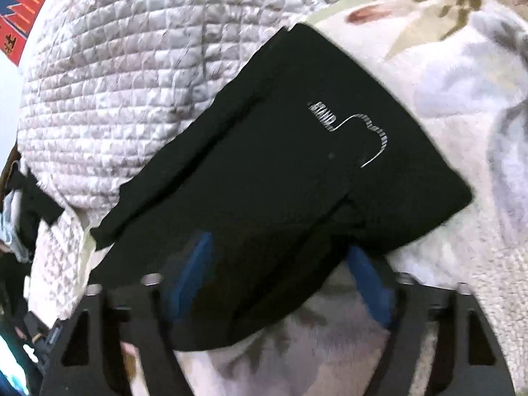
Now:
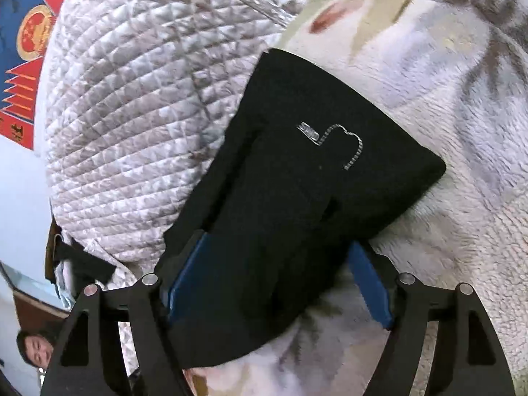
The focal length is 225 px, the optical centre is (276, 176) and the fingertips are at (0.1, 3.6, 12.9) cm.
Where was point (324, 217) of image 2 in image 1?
[330, 212]
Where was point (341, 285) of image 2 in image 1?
[331, 293]
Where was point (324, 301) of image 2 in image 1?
[306, 308]
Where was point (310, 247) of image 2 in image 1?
[310, 242]
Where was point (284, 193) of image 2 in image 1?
[285, 169]
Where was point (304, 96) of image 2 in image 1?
[326, 77]
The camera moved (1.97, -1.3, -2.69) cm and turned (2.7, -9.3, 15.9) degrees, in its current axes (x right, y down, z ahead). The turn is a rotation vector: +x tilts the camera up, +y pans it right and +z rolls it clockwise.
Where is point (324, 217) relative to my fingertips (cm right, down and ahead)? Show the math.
Match in image 1: (330, 212)
Lens distortion: small
Without the rotation = (330, 212) rotated by (-2.7, 9.3, -15.9) degrees = (381, 203)
Disparity in x = 381 − 324 = 57 px
Pixels from centre = 381 − 276 = 105 px
Depth = (focal length × move right − pixels from centre × move ahead) ÷ disparity = (225 × 1.97 − 105 × (-2.69)) ÷ 57 = (443.25 − (-282.45)) ÷ 57 = 725.7 ÷ 57 = 12.7 cm
Right of the camera = (x − centre x) × depth ÷ focal length = (324 − 276) × 12.7 ÷ 225 = 2.7 cm
Down from the camera = (y − centre y) × depth ÷ focal length = (217 − 176) × 12.7 ÷ 225 = 2.3 cm
From the fingertips = (right, down, depth) − fingertips = (2.7, 2.3, 12.7) − (0.1, 3.6, 12.9) = (2.6, -1.3, -0.2) cm
Would the fingertips close on that exact spot? maybe
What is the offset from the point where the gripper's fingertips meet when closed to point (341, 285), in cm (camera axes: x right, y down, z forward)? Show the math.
Match in image 1: (331, 293)
Lens distortion: significant, but it mostly cancels in the depth
Without the rotation = (331, 293) rotated by (-2.7, 9.3, -15.9) degrees = (409, 288)
Disparity in x = 409 − 341 = 68 px
Pixels from centre = 409 − 276 = 133 px
Depth = (focal length × move right − pixels from centre × move ahead) ÷ disparity = (225 × 1.97 − 133 × (-2.69)) ÷ 68 = (443.25 − (-357.77)) ÷ 68 = 801.02 ÷ 68 = 11.8 cm
Right of the camera ≈ 3.8 cm
Down from the camera ≈ 6.5 cm
From the fingertips = (right, down, depth) − fingertips = (3.8, 6.5, 11.8) − (0.1, 3.6, 12.9) = (3.7, 2.9, -1.1) cm
Would the fingertips close on that exact spot? no
